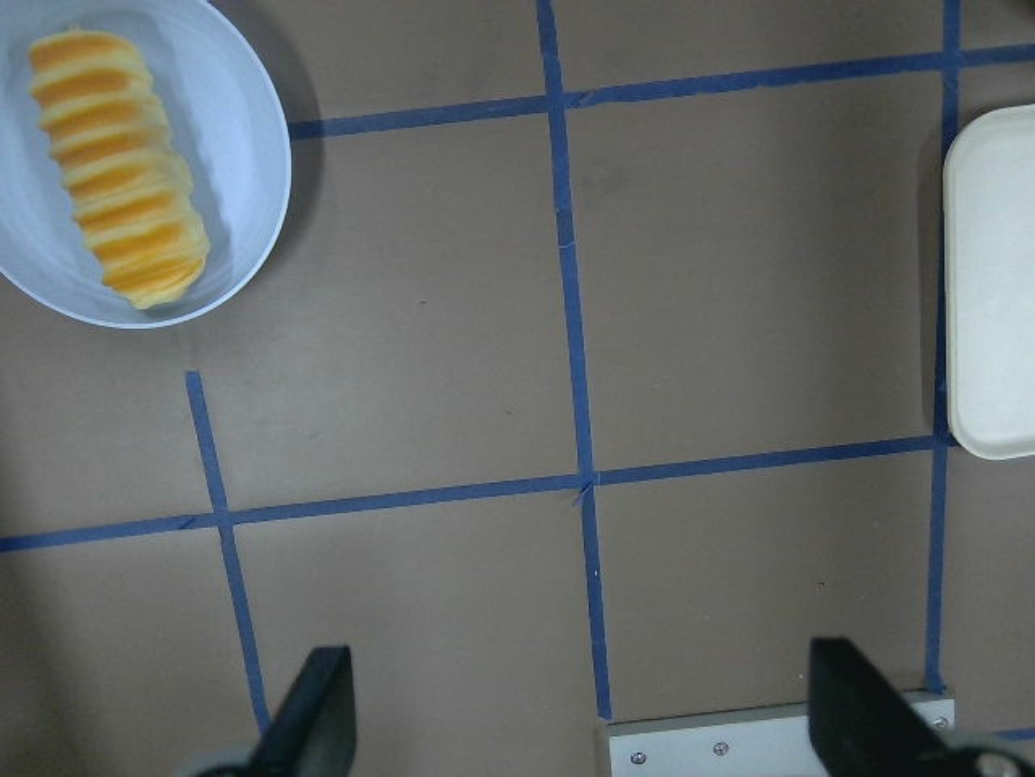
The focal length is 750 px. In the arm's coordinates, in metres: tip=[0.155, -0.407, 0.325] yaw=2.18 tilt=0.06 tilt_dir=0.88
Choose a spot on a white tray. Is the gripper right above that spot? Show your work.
White tray: pixel (990, 165)
Spot straight below the gripper: (531, 389)
Error right in the picture ≈ 0.283 m
Error up in the picture ≈ 0.133 m
Picture right, in the arm's axes = (cos(yaw), sin(yaw)) = (cos(2.18), sin(2.18)) = (-0.572, 0.820)
Picture up, in the arm's axes = (-sin(yaw), cos(yaw)) = (-0.820, -0.572)
Move = error right · picture right + error up · picture up = 0.283 · (-0.572, 0.820) + 0.133 · (-0.820, -0.572) = (-0.271, 0.156) m
Target = tip + move = (0.155, -0.407) + (-0.271, 0.156) = (-0.116, -0.251) m
Length of the move = √((-0.271)² + 0.156²) = 0.313 m
Lined up (within 0.02 m)? 0.313 ≥ 0.02, so no
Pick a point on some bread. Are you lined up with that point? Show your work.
Bread: pixel (126, 182)
Spot straight below the gripper: (531, 389)
Error right in the picture ≈ -0.221 m
Error up in the picture ≈ 0.130 m
Picture right, in the arm's axes = (cos(yaw), sin(yaw)) = (cos(2.18), sin(2.18)) = (-0.572, 0.820)
Picture up, in the arm's axes = (-sin(yaw), cos(yaw)) = (-0.820, -0.572)
Move = error right · picture right + error up · picture up = -0.221 · (-0.572, 0.820) + 0.130 · (-0.820, -0.572) = (0.020, -0.256) m
Target = tip + move = (0.155, -0.407) + (0.020, -0.256) = (0.175, -0.663) m
Length of the move = √(0.020² + (-0.256)²) = 0.257 m
Lined up (within 0.02 m)? 0.257 ≥ 0.02, so no
